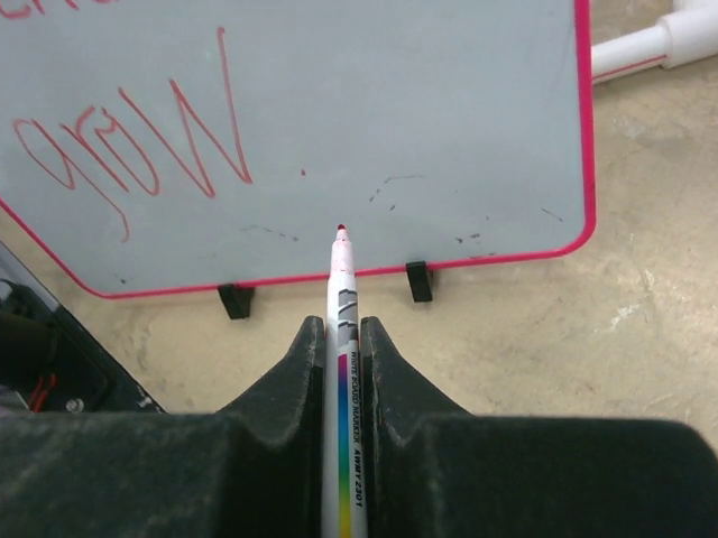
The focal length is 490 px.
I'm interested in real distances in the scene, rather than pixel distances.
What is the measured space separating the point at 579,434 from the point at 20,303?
0.58m

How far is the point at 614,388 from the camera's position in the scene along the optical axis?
0.28m

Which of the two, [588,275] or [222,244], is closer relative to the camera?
[588,275]

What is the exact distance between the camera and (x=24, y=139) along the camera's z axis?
31.9 cm

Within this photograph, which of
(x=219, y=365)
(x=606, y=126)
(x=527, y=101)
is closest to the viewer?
(x=527, y=101)

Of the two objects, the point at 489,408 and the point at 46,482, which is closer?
the point at 46,482

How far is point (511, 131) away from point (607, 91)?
155 millimetres

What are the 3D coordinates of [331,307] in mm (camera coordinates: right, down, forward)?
(-8, 12, 145)

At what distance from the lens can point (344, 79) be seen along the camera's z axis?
0.25 metres

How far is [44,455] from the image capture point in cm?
3.3

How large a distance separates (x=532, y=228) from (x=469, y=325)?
0.08 meters

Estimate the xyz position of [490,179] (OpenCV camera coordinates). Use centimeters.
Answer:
(7.3, -4.9, 27.0)

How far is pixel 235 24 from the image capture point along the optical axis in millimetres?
238

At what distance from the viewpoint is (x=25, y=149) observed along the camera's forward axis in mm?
324

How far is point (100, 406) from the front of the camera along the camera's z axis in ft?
1.35

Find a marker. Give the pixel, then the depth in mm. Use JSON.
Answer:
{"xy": [342, 303], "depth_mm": 146}

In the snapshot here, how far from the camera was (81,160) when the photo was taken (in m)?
0.32

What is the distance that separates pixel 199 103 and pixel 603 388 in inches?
11.16
